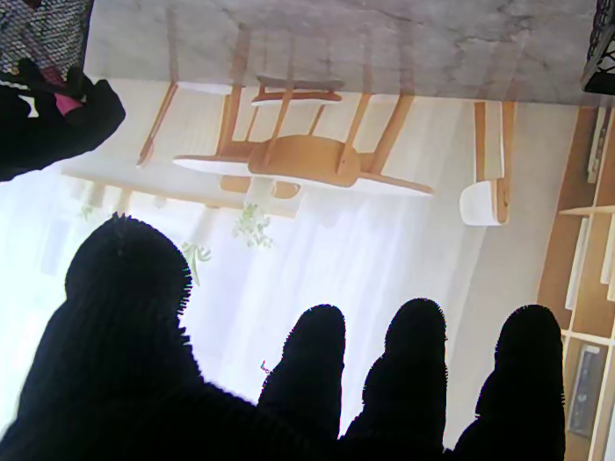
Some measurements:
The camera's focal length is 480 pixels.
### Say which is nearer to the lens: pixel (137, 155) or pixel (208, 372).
pixel (208, 372)

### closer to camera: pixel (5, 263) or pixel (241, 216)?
pixel (241, 216)

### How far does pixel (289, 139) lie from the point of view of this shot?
62 cm

